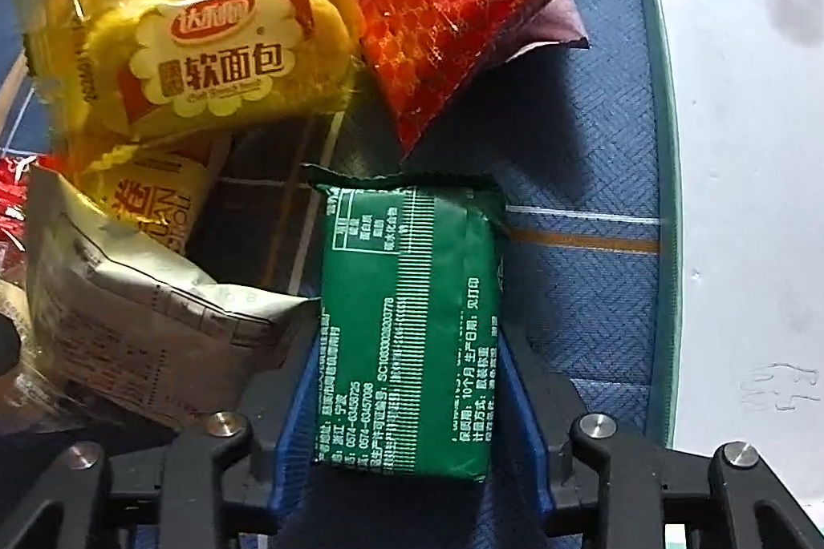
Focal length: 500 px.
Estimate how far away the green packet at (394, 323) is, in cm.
11.3
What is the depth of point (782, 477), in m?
0.09
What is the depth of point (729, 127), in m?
0.13
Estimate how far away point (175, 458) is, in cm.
6.6
